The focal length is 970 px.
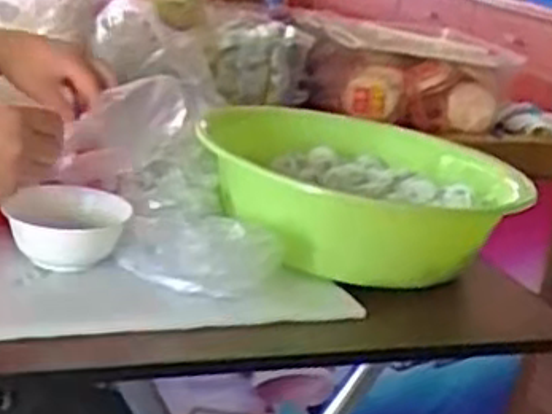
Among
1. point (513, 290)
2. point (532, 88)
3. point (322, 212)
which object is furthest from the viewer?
point (532, 88)

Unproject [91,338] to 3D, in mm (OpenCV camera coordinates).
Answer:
(-146, 104, 770)

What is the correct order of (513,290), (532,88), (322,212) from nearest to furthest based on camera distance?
(322,212)
(513,290)
(532,88)

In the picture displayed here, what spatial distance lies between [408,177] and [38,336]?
1.566ft

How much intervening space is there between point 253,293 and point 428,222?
17.8 cm

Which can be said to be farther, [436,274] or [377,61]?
[377,61]

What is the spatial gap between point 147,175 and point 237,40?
0.521 metres

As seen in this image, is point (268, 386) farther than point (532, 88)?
No

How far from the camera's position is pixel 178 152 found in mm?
999

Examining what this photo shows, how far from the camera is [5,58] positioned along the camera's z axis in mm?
1017

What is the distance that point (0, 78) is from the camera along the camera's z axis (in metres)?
1.063

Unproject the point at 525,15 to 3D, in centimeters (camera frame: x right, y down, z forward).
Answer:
(69.1, -53.1, 270.2)

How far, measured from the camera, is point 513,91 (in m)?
2.538

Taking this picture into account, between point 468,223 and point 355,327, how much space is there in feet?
0.471

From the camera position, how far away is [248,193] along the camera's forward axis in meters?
0.974

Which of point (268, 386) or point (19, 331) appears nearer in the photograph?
point (19, 331)

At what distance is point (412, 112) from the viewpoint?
1.462m

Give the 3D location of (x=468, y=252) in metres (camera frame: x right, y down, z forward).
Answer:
(0.188, 0.044, 0.953)

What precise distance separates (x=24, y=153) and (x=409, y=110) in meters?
0.761

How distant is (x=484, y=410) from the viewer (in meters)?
1.602

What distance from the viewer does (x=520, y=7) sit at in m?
2.673

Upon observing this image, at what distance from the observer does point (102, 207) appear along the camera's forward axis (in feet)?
3.030

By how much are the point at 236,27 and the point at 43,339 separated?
0.807 meters
